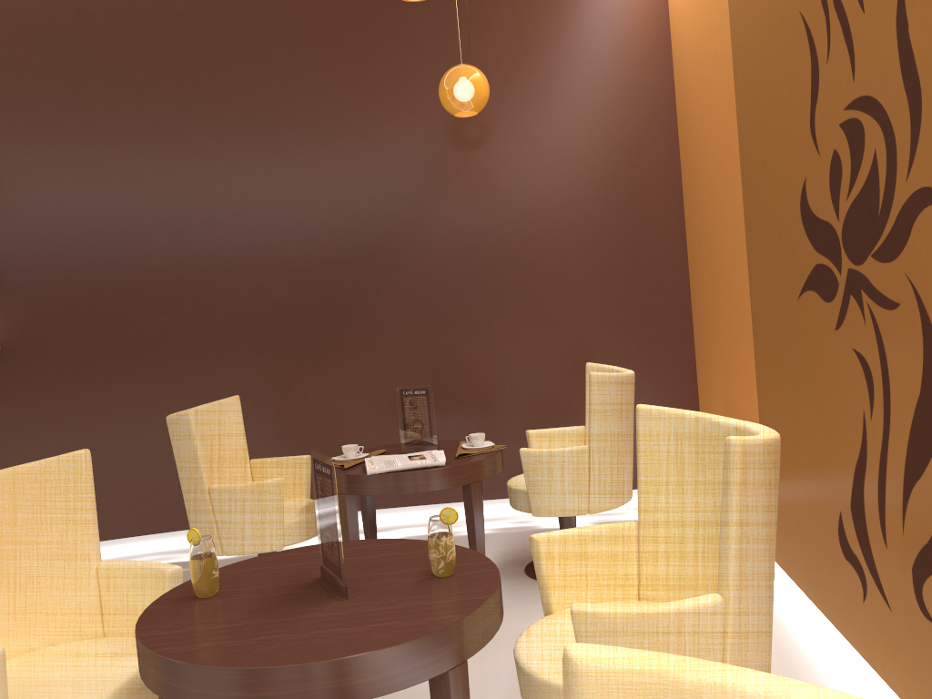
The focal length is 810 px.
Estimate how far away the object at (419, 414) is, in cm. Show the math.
Endpoints: (413, 386), (419, 450)
Actual span: about 31.3 cm
Apparent span = sqrt((419 - 413)^2 + (450 - 386)^2) = 64 px
Depth = focal length * actual span / apparent span = 810 * 31.3 / 64 = 396.1 cm
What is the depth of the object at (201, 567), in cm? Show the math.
Endpoints: (195, 528), (202, 598)
Actual span: about 17.6 cm
Apparent span = sqrt((202 - 195)^2 + (598 - 528)^2) = 70 px
Depth = focal length * actual span / apparent span = 810 * 17.6 / 70 = 203.7 cm
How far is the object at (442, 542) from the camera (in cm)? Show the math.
Endpoints: (443, 508), (440, 577)
Actual span: about 17.4 cm
Apparent span = sqrt((443 - 440)^2 + (577 - 508)^2) = 69 px
Depth = focal length * actual span / apparent span = 810 * 17.4 / 69 = 204.3 cm
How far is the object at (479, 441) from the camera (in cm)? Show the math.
Endpoints: (460, 447), (491, 441)
Actual span: about 15.0 cm
Apparent span = sqrt((491 - 460)^2 + (447 - 441)^2) = 32 px
Depth = focal length * actual span / apparent span = 810 * 15.0 / 32 = 379.7 cm
